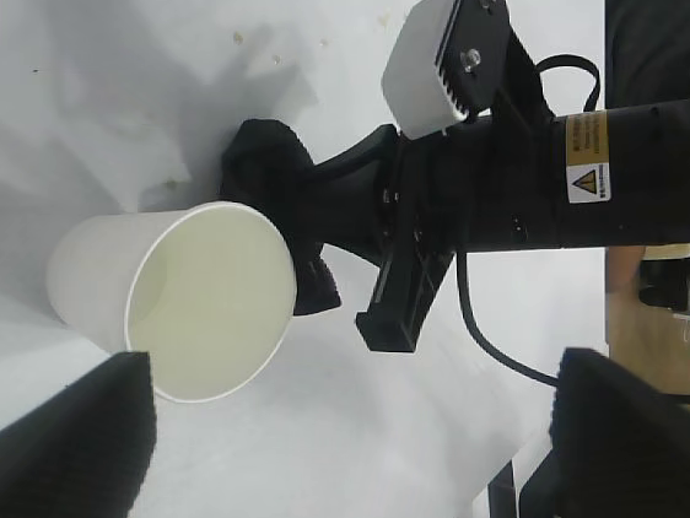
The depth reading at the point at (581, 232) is 22.0 cm.
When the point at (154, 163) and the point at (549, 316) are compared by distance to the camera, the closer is the point at (154, 163).
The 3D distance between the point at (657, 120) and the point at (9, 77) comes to 22.6 cm.
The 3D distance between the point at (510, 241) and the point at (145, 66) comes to 16.9 cm.
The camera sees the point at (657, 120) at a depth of 20.4 cm.
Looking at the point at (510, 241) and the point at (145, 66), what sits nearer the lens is the point at (510, 241).
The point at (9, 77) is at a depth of 23.2 cm.
